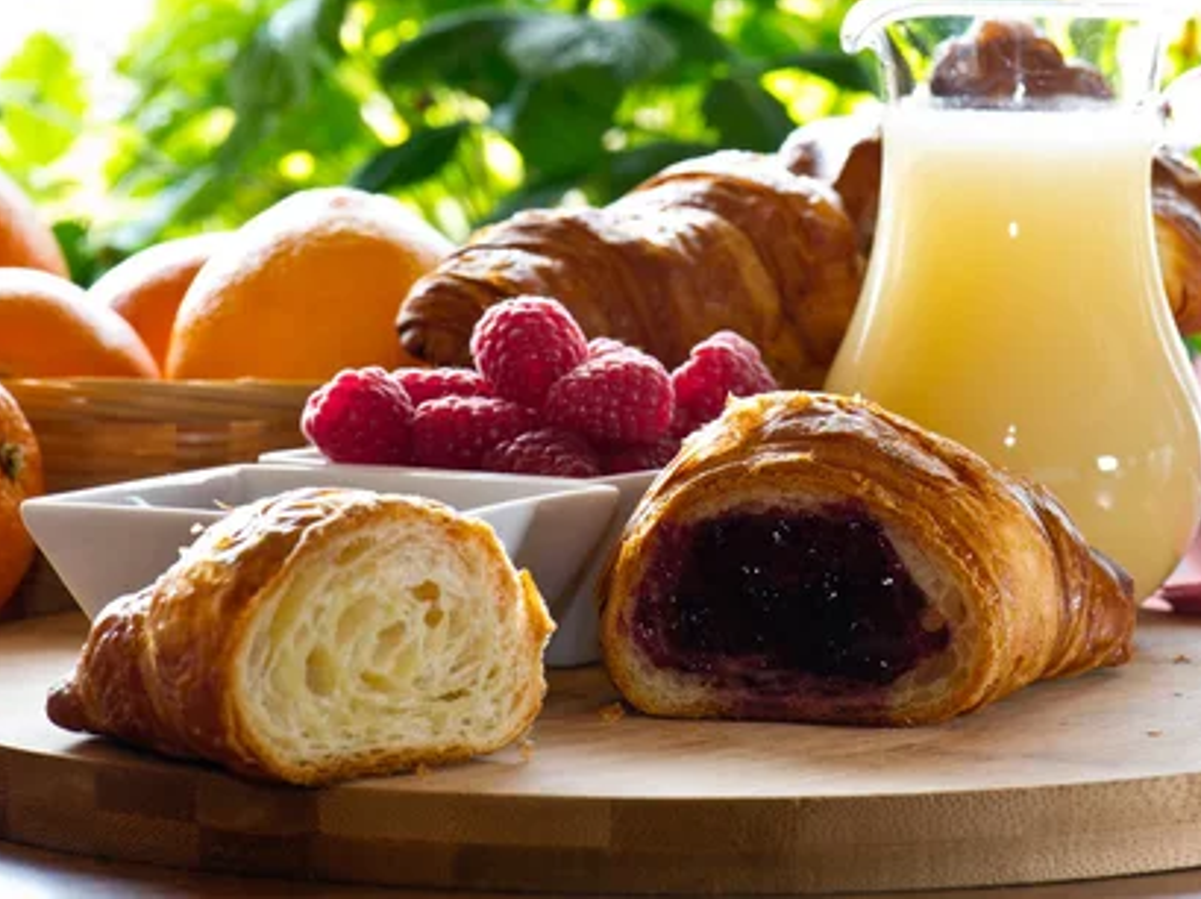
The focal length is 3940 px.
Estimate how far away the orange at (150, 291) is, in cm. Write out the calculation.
Edge pixels: (226, 232), (159, 367)
Actual size ≈ 3.6 cm
Apparent size = √((226 − 159)² + (367 − 232)²) = 151 px
Distance = focal length × actual size ÷ apparent size = 3940 × 3.6 ÷ 151 = 93.9 cm
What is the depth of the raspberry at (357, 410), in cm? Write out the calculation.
Edge pixels: (301, 414), (414, 414)
Actual size ≈ 2.2 cm
Apparent size = 414 − 301 = 113 px
Distance = focal length × actual size ÷ apparent size = 3940 × 2.2 ÷ 113 = 76.7 cm
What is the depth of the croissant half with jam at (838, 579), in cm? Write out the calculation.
Edge pixels: (605, 592), (1135, 592)
Actual size ≈ 9.8 cm
Apparent size = 1135 − 605 = 530 px
Distance = focal length × actual size ÷ apparent size = 3940 × 9.8 ÷ 530 = 72.9 cm
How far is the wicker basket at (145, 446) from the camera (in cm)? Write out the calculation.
Edge pixels: (6, 385), (310, 387)
Actual size ≈ 6.5 cm
Apparent size = √((310 − 6)² + (387 − 385)²) = 304 px
Distance = focal length × actual size ÷ apparent size = 3940 × 6.5 ÷ 304 = 84.2 cm
